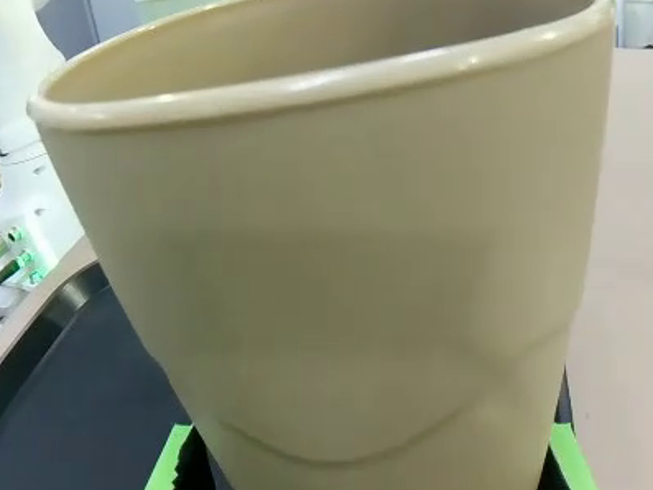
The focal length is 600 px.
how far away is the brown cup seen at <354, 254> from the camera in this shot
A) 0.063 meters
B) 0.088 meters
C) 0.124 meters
A
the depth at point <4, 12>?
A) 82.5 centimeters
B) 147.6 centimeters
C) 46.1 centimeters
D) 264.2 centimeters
C
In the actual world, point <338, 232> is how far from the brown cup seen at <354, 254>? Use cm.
0.3 centimeters
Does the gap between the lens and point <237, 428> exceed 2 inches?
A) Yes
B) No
A
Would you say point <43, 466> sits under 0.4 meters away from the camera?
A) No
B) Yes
B
